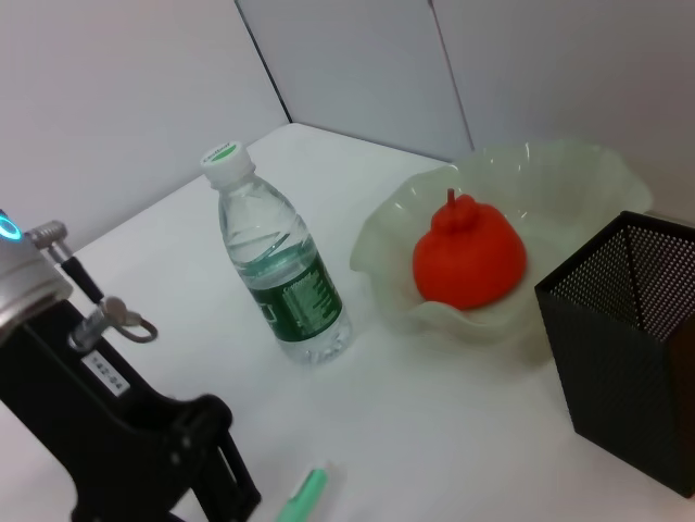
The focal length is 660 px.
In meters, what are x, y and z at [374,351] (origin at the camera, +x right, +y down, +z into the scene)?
(0.014, 0.067, 0.494)

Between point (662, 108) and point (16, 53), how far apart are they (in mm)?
689

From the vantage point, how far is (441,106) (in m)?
0.648

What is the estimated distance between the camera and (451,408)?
0.423 meters

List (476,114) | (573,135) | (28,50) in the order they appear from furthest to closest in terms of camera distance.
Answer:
(28,50) > (476,114) > (573,135)

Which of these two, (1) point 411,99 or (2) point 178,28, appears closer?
(1) point 411,99

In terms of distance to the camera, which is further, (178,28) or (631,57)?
(178,28)

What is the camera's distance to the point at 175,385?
0.551 meters

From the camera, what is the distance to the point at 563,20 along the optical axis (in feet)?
1.546

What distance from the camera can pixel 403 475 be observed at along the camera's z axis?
39.6cm

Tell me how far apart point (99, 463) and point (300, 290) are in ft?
0.634

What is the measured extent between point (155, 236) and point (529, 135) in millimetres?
468

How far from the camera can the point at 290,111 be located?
0.951 metres

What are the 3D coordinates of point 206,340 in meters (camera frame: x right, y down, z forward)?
(-0.132, 0.070, 0.586)

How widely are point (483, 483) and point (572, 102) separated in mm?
297

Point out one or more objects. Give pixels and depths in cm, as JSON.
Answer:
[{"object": "pale-green fruit plate", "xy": [605, 175], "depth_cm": 48.3}, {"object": "orange", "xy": [467, 253], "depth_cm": 46.9}, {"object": "bottle", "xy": [279, 271], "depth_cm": 45.7}]

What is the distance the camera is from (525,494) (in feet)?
1.175

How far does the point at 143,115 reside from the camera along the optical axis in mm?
860
